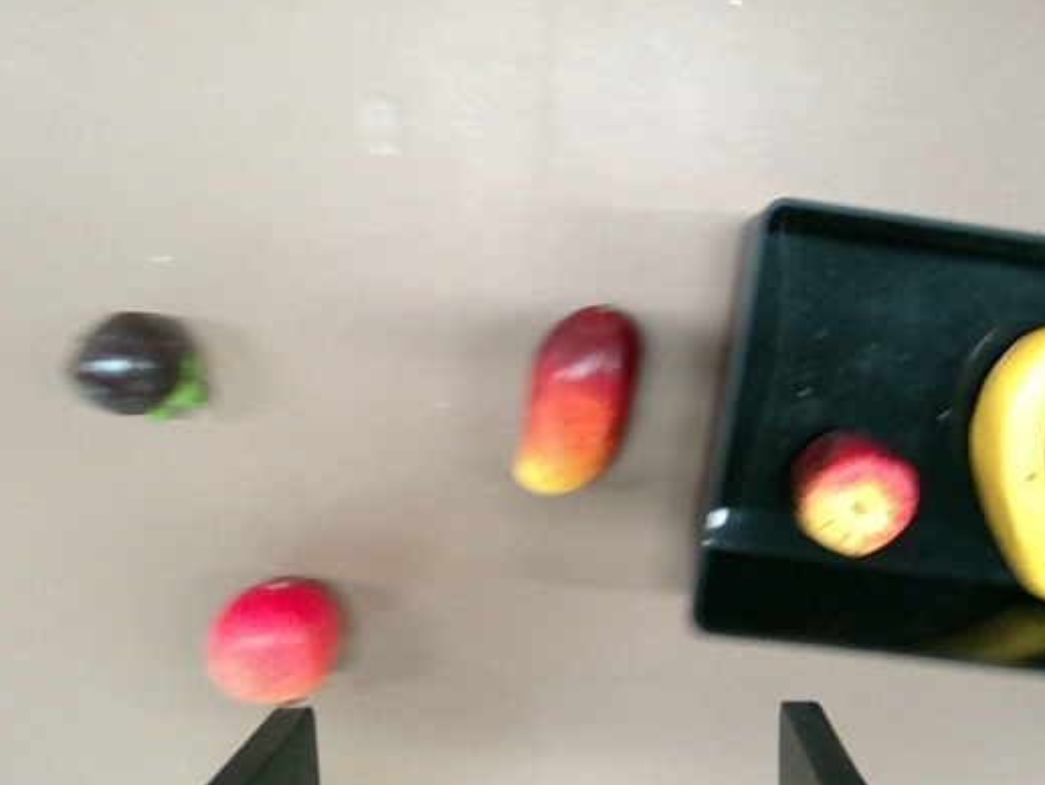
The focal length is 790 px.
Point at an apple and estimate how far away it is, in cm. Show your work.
Pixel: (853, 492)
Endpoints: (794, 461), (904, 529)
Apparent span = √((904 - 794)² + (529 - 461)²) = 129 px
True span ≈ 7.7 cm
Distance = focal length · true span / apparent span = 790 · 7.7 / 129 = 47.2 cm
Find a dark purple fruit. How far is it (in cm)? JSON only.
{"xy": [132, 365], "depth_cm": 45.3}
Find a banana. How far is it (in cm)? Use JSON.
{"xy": [1027, 458], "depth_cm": 47.7}
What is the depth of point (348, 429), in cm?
51.5
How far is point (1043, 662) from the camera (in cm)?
45.2
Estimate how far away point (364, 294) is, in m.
0.488
